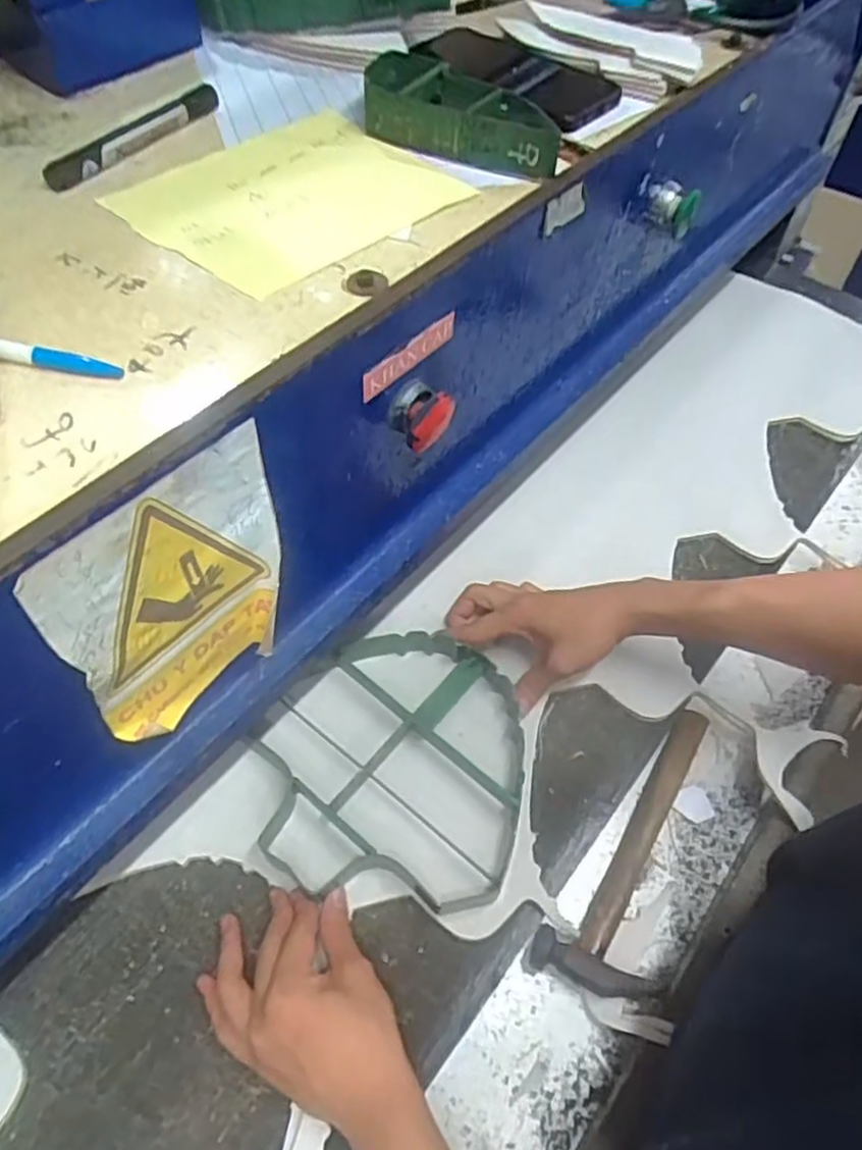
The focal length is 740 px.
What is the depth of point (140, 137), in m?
0.473
